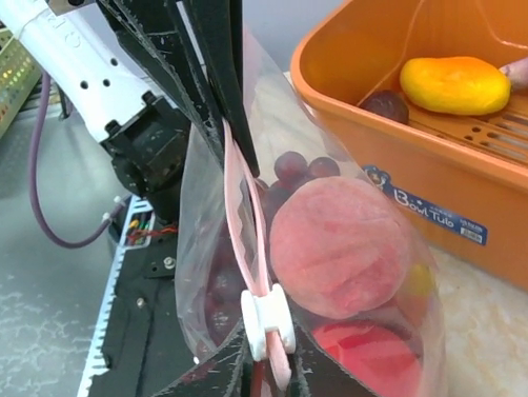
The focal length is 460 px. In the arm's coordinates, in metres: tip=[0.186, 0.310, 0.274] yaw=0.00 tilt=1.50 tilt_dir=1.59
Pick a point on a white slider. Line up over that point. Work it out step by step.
White slider: pixel (266, 321)
Spot straight below the gripper: (272, 318)
Gap right in the image: about 0.005 m
Gap up in the image: about -0.015 m
Image right, in the arm's axes = (cos(yaw), sin(yaw)) = (cos(0.00), sin(0.00)) = (1.000, 0.000)
Image up, in the arm's axes = (-sin(yaw), cos(yaw)) = (0.000, 1.000)
Move = gap right * image right + gap up * image up = 0.005 * (1.000, 0.000) + (-0.015) * (0.000, 1.000) = (0.005, -0.015) m
New position = tip + move = (0.186, 0.310) + (0.005, -0.015) = (0.191, 0.295) m
Distance to move = sqrt(0.005^2 + (-0.015)^2) = 0.016 m
Lined up already (within 0.02 m)? 0.016 < 0.02, so yes
